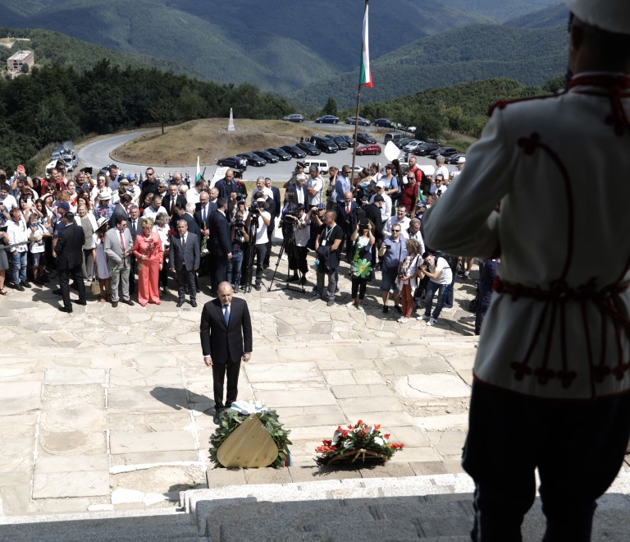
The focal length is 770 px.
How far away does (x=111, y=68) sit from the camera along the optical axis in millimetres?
79125

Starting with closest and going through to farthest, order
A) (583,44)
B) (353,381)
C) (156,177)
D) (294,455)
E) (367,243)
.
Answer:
(583,44), (294,455), (353,381), (367,243), (156,177)

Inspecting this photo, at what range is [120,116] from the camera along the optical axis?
74.2 metres

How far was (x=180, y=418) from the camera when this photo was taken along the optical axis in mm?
8195

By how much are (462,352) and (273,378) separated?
2.58m

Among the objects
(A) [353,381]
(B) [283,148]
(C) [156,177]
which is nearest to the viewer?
(A) [353,381]

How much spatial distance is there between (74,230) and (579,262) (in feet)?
32.9

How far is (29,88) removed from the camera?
241 feet

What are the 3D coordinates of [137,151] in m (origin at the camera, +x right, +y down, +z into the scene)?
(-13.66, -9.18, 59.28)

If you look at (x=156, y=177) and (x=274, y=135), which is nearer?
(x=156, y=177)

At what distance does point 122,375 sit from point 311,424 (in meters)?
2.49

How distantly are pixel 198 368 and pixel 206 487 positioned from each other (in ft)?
11.0

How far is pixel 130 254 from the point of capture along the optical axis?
11.6m

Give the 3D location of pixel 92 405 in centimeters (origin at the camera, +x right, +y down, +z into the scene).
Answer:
(-241, 145, 834)

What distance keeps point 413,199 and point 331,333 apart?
3.89m

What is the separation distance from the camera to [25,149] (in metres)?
66.3

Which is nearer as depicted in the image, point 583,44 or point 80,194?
point 583,44

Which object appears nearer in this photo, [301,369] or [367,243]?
[301,369]

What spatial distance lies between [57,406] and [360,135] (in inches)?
2198

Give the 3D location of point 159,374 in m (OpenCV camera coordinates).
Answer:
(-1.86, 1.23, 9.23)

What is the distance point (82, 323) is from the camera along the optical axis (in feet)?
36.3

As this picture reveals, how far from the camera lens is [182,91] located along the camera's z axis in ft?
254

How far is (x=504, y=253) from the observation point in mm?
2012
